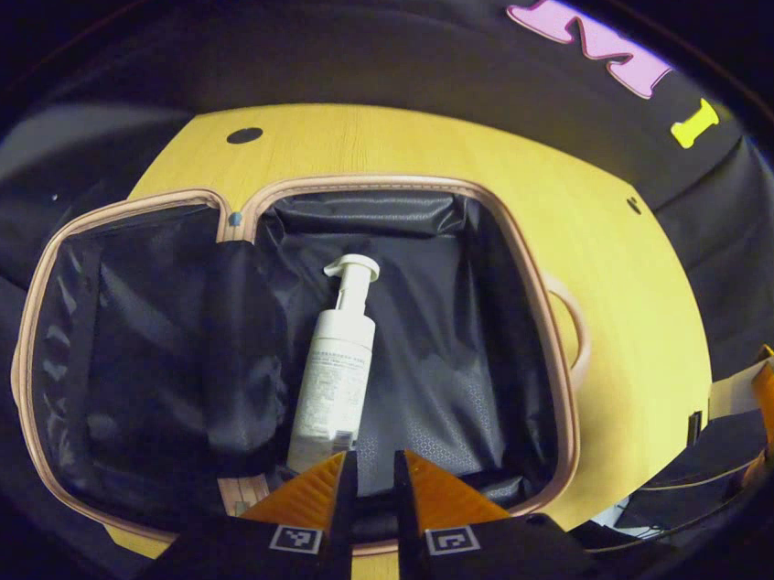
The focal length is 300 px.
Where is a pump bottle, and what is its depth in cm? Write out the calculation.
Pixel: (334, 373)
Edge pixels: (305, 362), (369, 373)
Apparent span = sqrt((369 - 305)**2 + (373 - 362)**2) = 65 px
Real span ~ 4.5 cm
Distance from the camera = focal length * real span / apparent span = 300 * 4.5 / 65 = 20.8 cm
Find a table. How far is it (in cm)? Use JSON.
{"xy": [616, 291], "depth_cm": 34.7}
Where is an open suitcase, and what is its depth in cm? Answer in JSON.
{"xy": [570, 392], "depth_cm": 17.9}
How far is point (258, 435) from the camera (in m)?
0.15
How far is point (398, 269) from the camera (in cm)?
26.6
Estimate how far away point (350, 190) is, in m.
0.22
